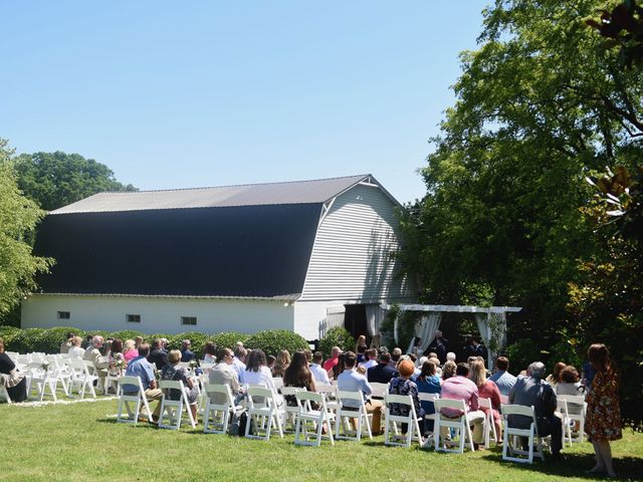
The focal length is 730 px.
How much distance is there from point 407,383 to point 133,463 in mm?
4233

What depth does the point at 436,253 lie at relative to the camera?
27.9m

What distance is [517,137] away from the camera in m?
23.9

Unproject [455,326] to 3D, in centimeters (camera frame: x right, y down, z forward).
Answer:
(509, 326, 2772)

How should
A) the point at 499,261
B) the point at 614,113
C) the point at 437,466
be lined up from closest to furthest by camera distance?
the point at 437,466 < the point at 614,113 < the point at 499,261

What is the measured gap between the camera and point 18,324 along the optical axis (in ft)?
103

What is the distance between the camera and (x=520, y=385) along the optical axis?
10680 mm

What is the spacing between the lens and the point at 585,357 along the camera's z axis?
10062 millimetres

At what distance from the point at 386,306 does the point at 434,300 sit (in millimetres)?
3982

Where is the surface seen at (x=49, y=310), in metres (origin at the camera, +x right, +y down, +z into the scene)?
(-11.24, 2.89, 30.19)

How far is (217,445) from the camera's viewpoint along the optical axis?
35.3 feet

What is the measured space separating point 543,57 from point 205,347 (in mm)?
13487

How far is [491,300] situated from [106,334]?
18653 millimetres

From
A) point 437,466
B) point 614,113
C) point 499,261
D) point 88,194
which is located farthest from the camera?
point 88,194

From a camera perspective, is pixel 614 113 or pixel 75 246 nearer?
pixel 614 113

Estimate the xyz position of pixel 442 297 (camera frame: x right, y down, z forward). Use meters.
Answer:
(5.02, 2.35, 30.28)

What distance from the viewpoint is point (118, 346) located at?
16.5 metres

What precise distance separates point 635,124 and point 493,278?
860cm

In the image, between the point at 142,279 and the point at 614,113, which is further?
the point at 142,279

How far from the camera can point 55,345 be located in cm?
2633

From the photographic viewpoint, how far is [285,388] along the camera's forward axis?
38.1 feet

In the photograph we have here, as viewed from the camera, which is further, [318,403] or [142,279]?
[142,279]

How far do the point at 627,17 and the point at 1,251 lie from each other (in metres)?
26.8
